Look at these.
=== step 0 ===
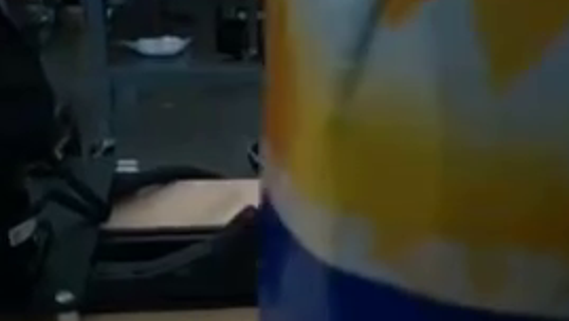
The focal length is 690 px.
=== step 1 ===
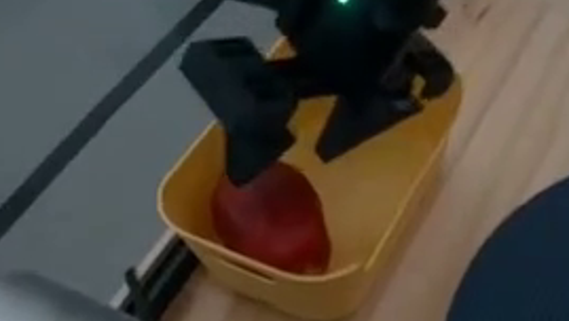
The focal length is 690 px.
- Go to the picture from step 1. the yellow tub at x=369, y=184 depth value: 51.1 cm
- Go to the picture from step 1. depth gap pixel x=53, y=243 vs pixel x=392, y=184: 112.7 cm
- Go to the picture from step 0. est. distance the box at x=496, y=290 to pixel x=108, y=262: 44.0 cm
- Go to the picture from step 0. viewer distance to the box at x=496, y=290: 4.6 cm
